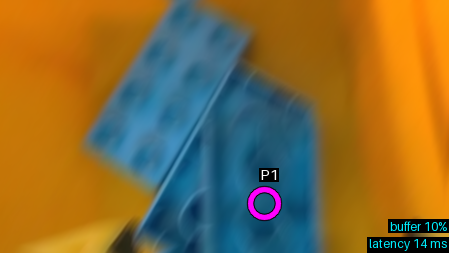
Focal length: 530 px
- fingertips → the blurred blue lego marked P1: 0.06 m
